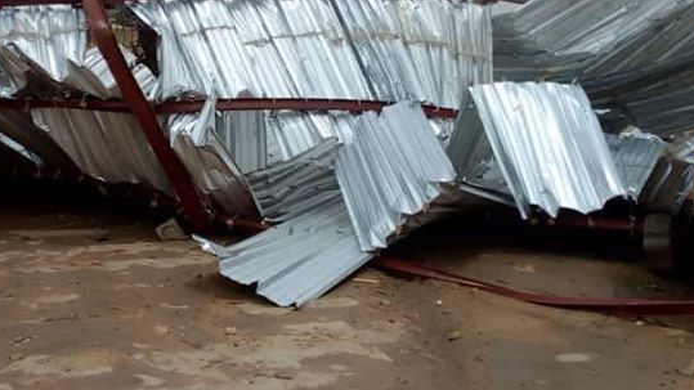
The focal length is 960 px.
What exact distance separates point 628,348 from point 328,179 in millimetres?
2419

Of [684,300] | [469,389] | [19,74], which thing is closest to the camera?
[469,389]

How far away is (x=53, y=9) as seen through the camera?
272 inches

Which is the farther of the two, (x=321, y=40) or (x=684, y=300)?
(x=321, y=40)

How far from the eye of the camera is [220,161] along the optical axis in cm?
658

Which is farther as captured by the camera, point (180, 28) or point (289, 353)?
point (180, 28)

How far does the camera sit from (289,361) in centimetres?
460

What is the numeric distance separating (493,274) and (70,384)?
9.24 feet

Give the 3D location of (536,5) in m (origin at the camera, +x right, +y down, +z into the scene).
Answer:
(1.68, -1.69, 8.59)

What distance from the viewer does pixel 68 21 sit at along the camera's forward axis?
6.91 metres

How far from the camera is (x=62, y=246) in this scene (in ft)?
22.5

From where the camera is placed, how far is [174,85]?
670cm

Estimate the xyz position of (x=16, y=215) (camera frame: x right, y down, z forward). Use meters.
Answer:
(-2.84, 0.18, 8.06)

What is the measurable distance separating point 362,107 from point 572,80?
1916 millimetres

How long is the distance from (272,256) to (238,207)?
968 mm

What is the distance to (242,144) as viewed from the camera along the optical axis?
22.2 ft

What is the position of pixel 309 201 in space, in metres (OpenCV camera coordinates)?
(-0.26, 0.04, 6.59)

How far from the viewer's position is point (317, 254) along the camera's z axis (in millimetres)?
6011

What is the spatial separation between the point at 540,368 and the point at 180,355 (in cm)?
170

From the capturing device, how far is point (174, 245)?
6.82 meters

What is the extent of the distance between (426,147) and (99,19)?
247 cm

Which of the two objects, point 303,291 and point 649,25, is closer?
point 303,291

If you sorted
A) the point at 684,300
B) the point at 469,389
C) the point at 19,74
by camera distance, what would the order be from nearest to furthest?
the point at 469,389 → the point at 684,300 → the point at 19,74
